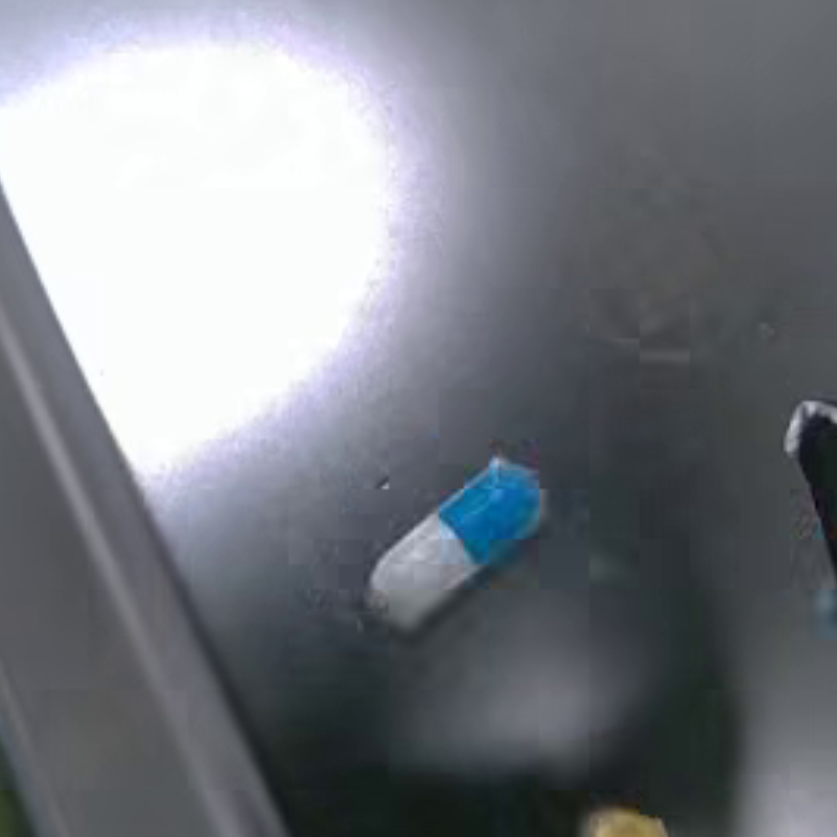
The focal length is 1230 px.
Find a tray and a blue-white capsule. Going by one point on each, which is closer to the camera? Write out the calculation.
Tray: at (333, 42), depth ≈ 16.8 cm
Blue-white capsule: at (493, 512), depth ≈ 14.5 cm
Depths: 14.5 < 16.8
Answer: blue-white capsule
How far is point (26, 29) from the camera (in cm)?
17.2
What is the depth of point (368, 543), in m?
0.147
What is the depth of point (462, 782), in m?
0.138
